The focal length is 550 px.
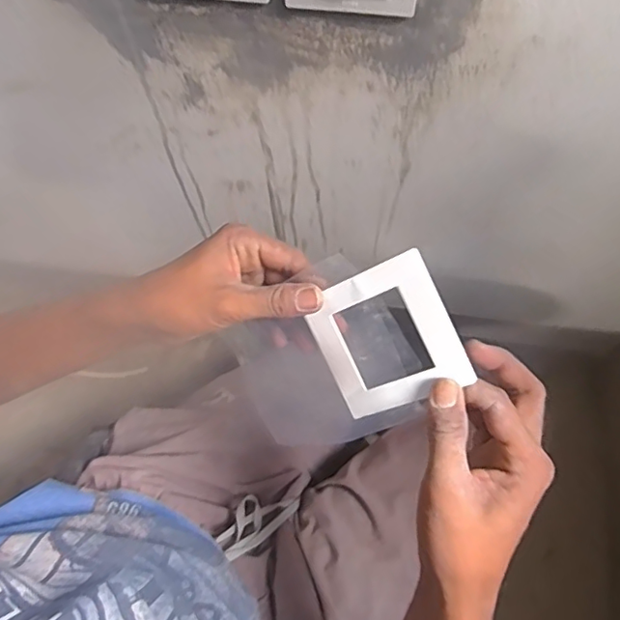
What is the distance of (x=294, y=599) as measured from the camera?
0.513 m

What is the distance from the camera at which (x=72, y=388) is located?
2.818 feet

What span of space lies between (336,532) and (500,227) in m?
0.351

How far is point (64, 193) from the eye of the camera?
61.3 cm

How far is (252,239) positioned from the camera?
36.0 cm

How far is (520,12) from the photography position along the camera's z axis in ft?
1.123

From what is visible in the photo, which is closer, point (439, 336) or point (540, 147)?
point (439, 336)

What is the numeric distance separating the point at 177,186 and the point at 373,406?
35.3cm

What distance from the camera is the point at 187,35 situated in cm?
39.8

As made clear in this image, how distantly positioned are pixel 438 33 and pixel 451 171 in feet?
0.485

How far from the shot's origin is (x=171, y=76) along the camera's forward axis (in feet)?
1.448

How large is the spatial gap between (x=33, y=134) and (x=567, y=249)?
56.9cm

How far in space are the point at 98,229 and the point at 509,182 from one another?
44.8cm

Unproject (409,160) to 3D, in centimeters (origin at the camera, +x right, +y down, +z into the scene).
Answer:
(8.9, -13.3, 49.2)

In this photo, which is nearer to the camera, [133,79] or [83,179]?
[133,79]

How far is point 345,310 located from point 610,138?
0.267 m

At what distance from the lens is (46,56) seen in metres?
0.448

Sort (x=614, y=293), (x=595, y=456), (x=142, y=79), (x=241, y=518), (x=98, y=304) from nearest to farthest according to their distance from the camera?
(x=98, y=304) → (x=142, y=79) → (x=241, y=518) → (x=614, y=293) → (x=595, y=456)

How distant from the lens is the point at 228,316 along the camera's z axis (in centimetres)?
34.5

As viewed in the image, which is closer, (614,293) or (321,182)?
(321,182)

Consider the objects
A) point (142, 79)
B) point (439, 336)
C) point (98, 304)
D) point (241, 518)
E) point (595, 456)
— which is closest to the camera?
point (439, 336)

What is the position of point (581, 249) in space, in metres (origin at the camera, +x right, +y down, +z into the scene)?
(0.293, -0.065, 0.594)

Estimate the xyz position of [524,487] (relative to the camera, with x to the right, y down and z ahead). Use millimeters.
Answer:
(120, 99, 308)
